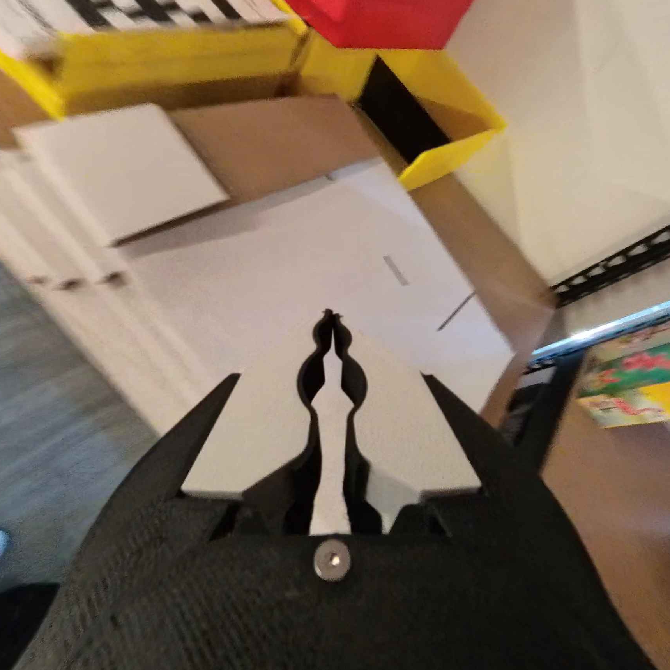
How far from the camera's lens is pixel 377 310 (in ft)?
1.071

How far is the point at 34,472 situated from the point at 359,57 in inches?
58.58

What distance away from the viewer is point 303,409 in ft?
0.272

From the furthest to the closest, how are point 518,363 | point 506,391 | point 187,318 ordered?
point 518,363 → point 506,391 → point 187,318

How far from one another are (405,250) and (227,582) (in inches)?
14.45

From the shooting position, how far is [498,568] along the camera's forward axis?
1.90 inches

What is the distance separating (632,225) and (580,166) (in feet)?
0.411

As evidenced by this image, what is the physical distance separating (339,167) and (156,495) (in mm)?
374

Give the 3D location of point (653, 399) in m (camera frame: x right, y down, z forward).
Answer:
(0.439, 0.089, 0.425)

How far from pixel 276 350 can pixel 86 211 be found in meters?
0.209

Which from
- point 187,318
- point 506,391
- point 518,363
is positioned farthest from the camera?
point 518,363

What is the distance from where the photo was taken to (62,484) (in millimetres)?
1075

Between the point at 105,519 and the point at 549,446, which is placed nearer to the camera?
the point at 105,519

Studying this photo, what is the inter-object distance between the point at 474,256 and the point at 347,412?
15.80 inches

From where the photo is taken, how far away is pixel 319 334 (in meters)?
0.117

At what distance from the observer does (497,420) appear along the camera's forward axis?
40.5cm

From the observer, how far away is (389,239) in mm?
366

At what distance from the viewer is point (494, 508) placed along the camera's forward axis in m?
0.060

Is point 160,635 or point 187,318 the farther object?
point 187,318

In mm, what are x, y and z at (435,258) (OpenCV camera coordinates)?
(126, -95, 395)

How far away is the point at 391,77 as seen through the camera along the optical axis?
499 millimetres

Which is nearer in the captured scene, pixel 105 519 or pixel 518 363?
pixel 105 519

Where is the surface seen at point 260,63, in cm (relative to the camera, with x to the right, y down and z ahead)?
(-8.7, -32.0, 37.9)
